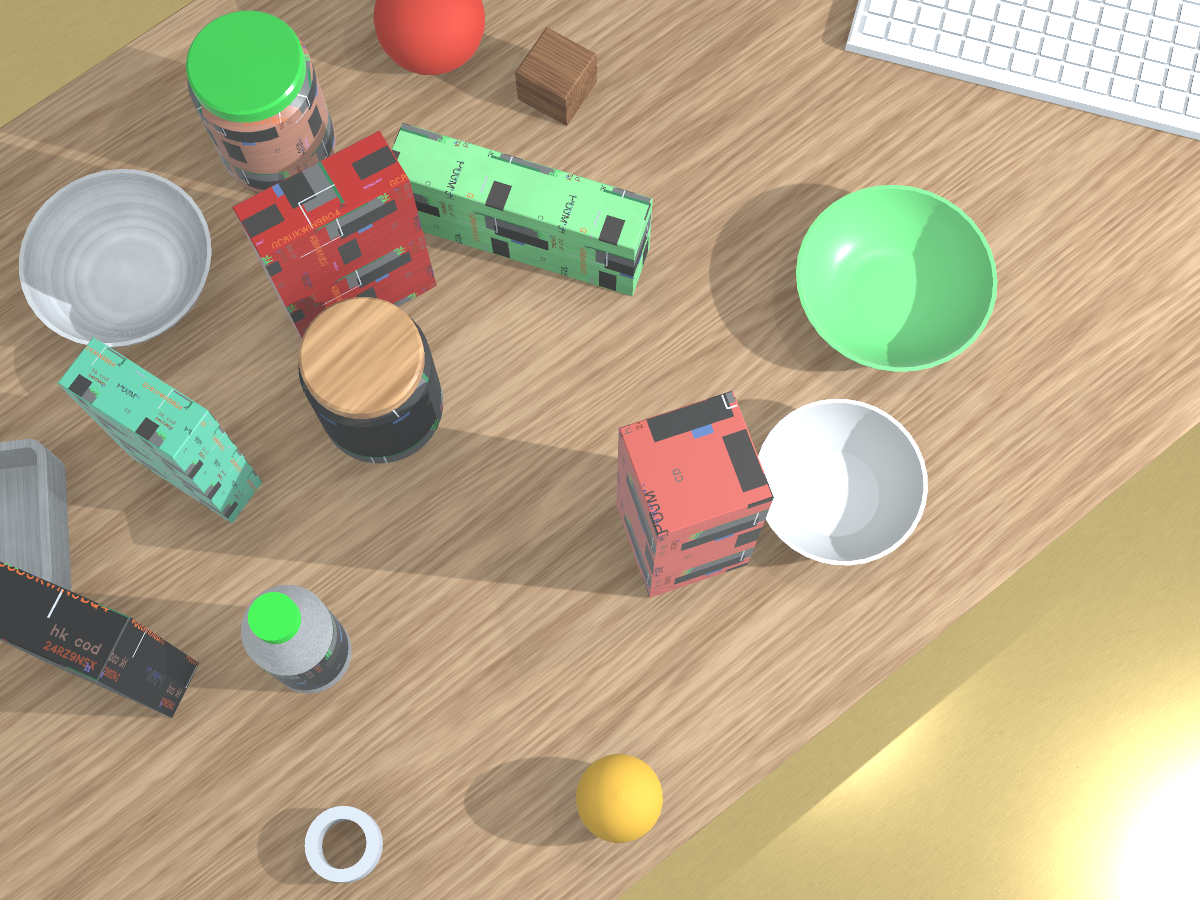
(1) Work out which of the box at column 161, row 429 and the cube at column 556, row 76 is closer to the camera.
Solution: the box
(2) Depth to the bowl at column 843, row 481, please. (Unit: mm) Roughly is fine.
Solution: 1151 mm
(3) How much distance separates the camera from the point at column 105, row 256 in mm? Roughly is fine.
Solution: 1201 mm
